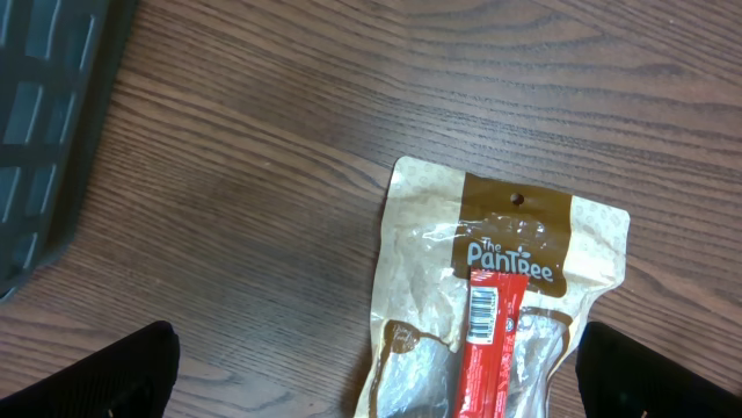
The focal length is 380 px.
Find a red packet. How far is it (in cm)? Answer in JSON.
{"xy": [495, 288], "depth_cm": 21.3}
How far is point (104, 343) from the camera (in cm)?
24.4
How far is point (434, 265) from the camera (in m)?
0.22
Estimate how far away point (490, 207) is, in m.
0.23
